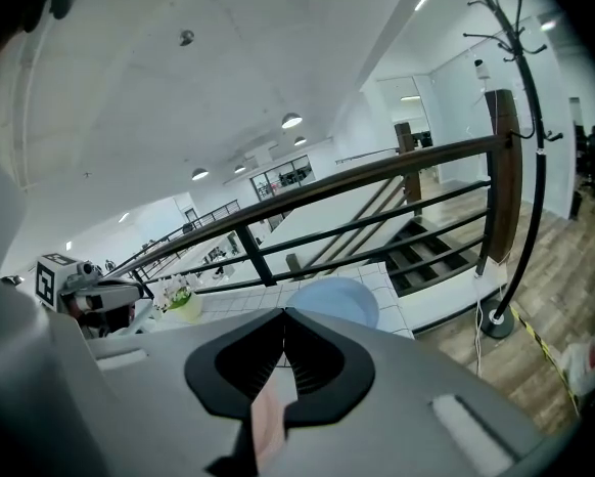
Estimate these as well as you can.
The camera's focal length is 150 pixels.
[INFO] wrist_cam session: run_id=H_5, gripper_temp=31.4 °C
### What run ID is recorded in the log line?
The recorded run ID is H_5.

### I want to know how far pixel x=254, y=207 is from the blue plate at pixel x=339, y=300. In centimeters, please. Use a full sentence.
Measured in 3D, the distance from pixel x=254, y=207 to the blue plate at pixel x=339, y=300 is 49.7 cm.

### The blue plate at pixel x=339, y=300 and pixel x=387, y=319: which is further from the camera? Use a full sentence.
Of the blue plate at pixel x=339, y=300 and pixel x=387, y=319, the one sitting further away is the blue plate at pixel x=339, y=300.

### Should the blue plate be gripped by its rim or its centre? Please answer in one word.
Rim

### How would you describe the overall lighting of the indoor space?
Bright, with whitish light

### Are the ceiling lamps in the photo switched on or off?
Switched on

